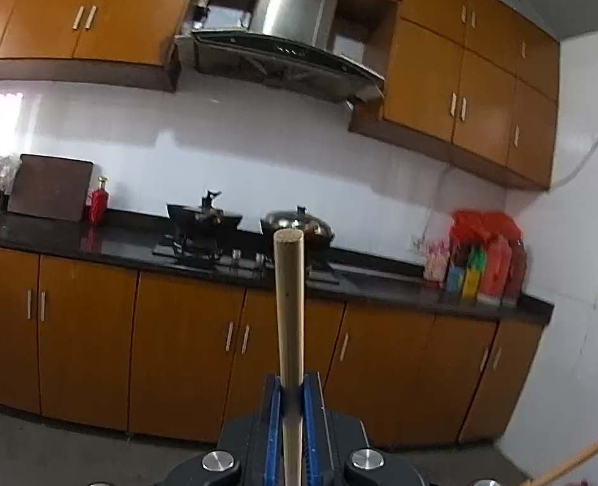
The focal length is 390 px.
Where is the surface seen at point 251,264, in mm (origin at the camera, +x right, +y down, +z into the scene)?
(-180, 81, 1481)

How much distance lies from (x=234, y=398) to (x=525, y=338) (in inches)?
56.82

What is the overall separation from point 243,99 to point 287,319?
1.867 m

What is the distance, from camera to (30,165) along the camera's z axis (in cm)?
153.0

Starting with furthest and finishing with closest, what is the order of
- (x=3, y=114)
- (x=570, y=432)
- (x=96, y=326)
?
(x=3, y=114) → (x=570, y=432) → (x=96, y=326)

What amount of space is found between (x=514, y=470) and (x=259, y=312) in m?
1.601

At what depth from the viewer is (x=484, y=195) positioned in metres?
2.183

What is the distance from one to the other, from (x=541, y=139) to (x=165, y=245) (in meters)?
2.009

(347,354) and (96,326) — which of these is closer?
(96,326)

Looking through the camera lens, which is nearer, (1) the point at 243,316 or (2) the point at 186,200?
(1) the point at 243,316

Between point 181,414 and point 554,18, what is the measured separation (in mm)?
2868

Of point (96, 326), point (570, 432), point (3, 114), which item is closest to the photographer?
point (96, 326)

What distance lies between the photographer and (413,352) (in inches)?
60.53

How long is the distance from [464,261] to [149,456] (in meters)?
1.852

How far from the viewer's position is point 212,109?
1770 mm

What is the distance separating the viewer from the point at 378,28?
1740mm

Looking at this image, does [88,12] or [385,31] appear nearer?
[88,12]

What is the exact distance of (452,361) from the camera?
5.235 feet

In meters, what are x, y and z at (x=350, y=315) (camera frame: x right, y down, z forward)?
(0.194, 0.272, 1.446)

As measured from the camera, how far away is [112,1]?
1248 mm

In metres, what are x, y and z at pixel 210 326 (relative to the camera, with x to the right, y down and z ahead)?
(-0.311, 0.291, 1.322)

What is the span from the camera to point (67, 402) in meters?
1.222

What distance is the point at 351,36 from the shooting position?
6.173 ft
